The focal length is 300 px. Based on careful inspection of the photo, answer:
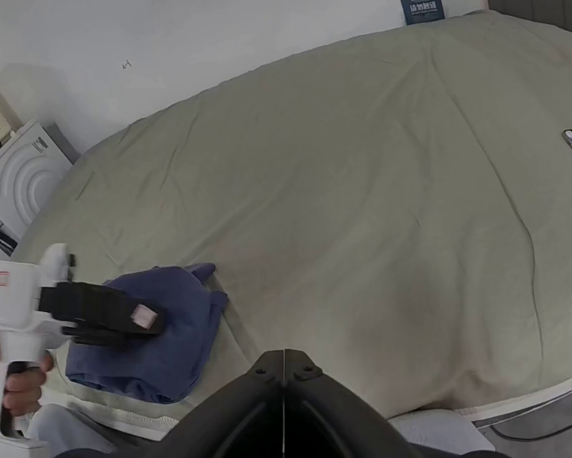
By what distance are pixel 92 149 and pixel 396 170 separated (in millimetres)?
1409

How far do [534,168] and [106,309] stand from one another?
0.520 metres

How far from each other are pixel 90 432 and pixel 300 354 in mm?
452

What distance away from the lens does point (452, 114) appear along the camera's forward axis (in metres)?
0.417

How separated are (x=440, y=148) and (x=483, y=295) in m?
0.231

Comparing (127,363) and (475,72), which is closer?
(127,363)

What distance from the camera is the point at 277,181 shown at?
45.8 centimetres

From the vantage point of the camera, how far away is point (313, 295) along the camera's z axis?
1.010 ft

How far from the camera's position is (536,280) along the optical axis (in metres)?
0.219

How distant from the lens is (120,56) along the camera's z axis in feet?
3.492

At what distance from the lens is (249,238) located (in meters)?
0.398

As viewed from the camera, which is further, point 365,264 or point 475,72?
point 475,72

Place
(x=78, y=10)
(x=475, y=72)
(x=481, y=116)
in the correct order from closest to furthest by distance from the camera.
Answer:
(x=481, y=116), (x=475, y=72), (x=78, y=10)

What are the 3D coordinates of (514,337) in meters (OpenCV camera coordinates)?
(0.204, 0.097, 0.200)

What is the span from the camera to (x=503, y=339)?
0.671ft

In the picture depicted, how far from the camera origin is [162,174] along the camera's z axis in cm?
64.4

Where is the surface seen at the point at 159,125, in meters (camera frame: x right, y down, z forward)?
(-0.448, -0.367, 0.948)

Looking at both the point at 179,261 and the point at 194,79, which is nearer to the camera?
the point at 179,261

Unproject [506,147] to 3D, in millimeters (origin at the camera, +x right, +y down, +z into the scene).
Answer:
(313, -115, 334)

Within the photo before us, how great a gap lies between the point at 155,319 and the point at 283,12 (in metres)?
1.170

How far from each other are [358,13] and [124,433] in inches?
55.71

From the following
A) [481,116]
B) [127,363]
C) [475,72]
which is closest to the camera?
[127,363]

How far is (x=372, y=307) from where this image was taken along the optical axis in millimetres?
275
